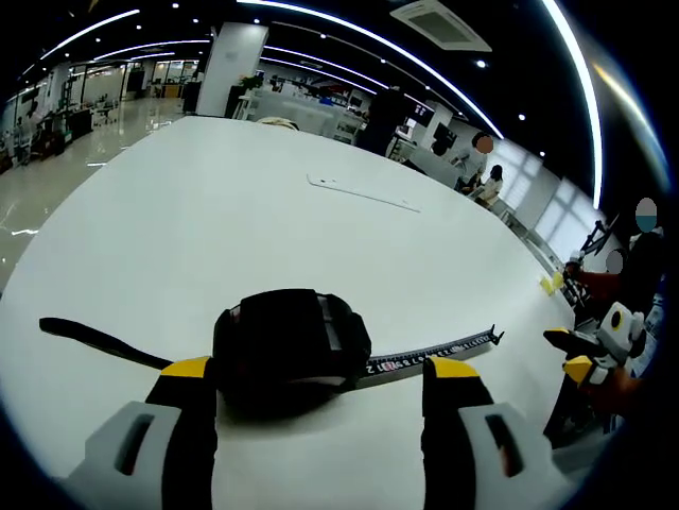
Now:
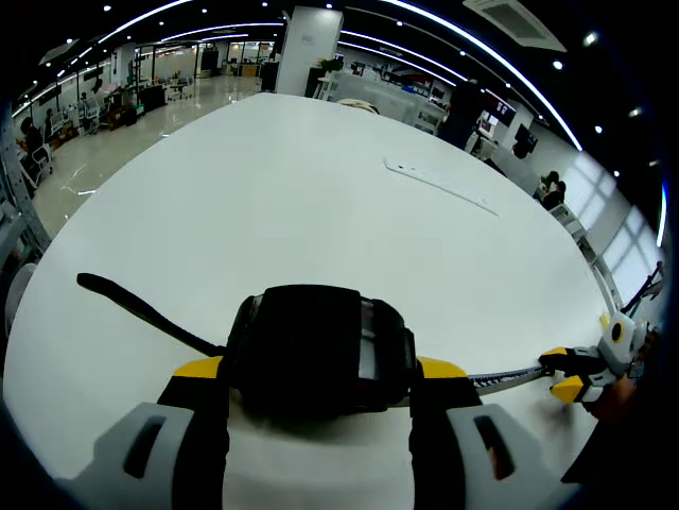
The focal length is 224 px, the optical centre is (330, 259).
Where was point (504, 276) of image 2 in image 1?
[433, 264]
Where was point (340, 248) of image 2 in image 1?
[279, 261]
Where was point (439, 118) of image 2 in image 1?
[357, 126]
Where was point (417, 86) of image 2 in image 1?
[335, 97]
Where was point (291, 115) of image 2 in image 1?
[216, 138]
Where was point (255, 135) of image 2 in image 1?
[185, 162]
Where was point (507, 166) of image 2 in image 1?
[426, 164]
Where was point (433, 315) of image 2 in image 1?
[374, 306]
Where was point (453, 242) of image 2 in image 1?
[380, 242]
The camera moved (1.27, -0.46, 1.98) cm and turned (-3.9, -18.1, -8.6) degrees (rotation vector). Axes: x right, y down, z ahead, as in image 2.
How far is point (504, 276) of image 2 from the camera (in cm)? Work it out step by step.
Match in image 1: (433, 264)
Lens distortion: too large to triangulate
Estimated depth ≈ 25.4 cm
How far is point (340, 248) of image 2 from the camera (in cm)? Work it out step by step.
Match in image 1: (279, 261)
Lens distortion: small
With the camera's turn undone = (279, 261) rotated by (3.9, 18.1, 8.6) degrees = (352, 244)
Parallax in x = 352 - 340 = 12 px
Pixels from centre = 352 - 330 = 22 px
Depth = (focal length * move right - pixels from centre * move ahead) / parallax = (224 * 1.27 - 22 * 1.98) / 12 = (284.48 - 43.56) / 12 = 240.92 / 12 = 20.1 cm
